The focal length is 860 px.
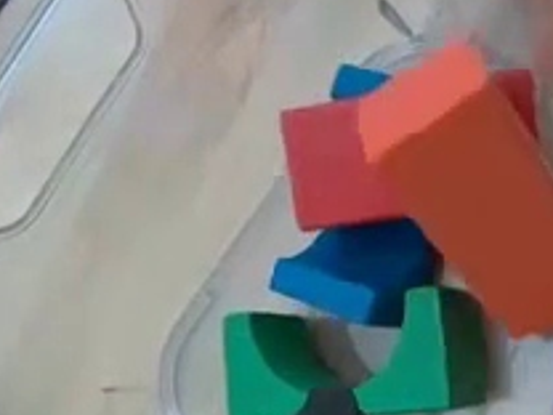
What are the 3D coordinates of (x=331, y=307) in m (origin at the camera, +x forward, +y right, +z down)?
(0.215, 0.014, 0.025)

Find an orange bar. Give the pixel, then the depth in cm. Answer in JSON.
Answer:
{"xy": [479, 192], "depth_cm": 19.3}

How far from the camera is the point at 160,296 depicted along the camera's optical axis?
0.943ft

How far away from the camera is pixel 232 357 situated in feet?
0.75

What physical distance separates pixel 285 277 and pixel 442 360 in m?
0.05

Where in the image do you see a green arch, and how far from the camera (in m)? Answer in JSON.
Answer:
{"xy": [416, 376], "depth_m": 0.203}

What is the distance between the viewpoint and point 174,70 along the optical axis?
0.30m

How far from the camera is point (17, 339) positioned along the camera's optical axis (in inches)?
12.37

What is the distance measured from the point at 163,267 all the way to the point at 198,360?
3.3 centimetres

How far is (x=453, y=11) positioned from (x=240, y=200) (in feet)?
0.29

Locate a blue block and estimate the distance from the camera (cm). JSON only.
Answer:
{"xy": [346, 272], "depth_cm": 21.3}

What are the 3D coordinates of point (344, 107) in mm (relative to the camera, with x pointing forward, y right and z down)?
(211, 17, -24)

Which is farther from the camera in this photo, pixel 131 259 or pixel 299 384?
pixel 131 259

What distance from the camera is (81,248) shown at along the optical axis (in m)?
0.31

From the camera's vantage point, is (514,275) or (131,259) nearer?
(514,275)

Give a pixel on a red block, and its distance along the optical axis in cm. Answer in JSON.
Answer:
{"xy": [336, 163], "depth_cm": 21.1}

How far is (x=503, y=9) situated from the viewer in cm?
24.5

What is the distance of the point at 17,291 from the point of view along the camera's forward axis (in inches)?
12.50

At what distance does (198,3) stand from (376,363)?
5.34 inches

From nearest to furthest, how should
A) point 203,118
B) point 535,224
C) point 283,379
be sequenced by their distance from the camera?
1. point 535,224
2. point 283,379
3. point 203,118

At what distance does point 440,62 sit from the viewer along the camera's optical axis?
0.19 metres
